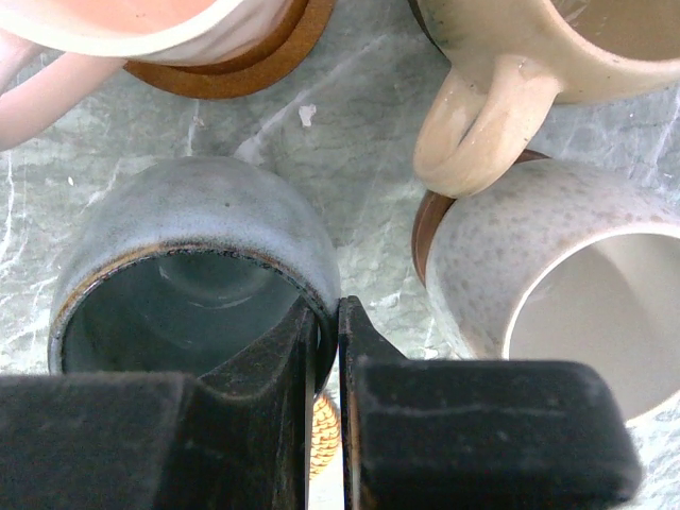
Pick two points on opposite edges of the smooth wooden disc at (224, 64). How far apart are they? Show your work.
Real size: about 7.3 cm
Edges: (160, 88), (324, 28)
Size in the image = sqrt((324 - 160)^2 + (88 - 28)^2) = 175 px
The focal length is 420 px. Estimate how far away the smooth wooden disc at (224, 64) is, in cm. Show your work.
Depth = focal length * real size / size in the image = 420 * 7.3 / 175 = 17.5 cm
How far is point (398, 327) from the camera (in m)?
0.233
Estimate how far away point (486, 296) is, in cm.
13.6
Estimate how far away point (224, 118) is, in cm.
18.8
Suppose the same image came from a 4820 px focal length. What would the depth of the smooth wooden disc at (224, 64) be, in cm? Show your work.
Depth = focal length * real size / size in the image = 4820 * 7.3 / 175 = 201.1 cm
